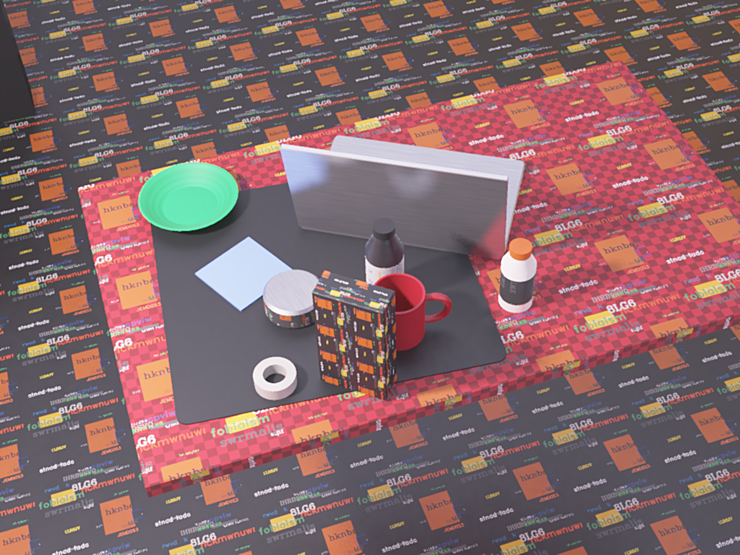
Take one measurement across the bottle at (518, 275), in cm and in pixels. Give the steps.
True size ≈ 4.5 cm
Endpoints: (501, 273), (534, 277)
Size in pixels = √((534 − 501)² + (277 − 273)²) = 33 px
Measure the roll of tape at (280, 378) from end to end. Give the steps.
True size ≈ 5.6 cm
Endpoints: (254, 378), (296, 378)
Size in pixels = 296 − 254 = 42 px
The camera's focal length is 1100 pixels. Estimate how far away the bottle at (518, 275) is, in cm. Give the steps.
Depth = focal length × true size ÷ size in pixels = 1100 × 4.5 ÷ 33 = 150.0 cm
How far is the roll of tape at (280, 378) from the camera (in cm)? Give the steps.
Depth = focal length × true size ÷ size in pixels = 1100 × 5.6 ÷ 42 = 146.7 cm
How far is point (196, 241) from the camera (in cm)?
164.6
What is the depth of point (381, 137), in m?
1.797
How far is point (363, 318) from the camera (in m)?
1.330
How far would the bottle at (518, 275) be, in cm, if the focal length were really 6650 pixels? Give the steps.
Depth = focal length × true size ÷ size in pixels = 6650 × 4.5 ÷ 33 = 906.8 cm
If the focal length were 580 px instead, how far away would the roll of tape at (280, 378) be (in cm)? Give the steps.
Depth = focal length × true size ÷ size in pixels = 580 × 5.6 ÷ 42 = 77.3 cm
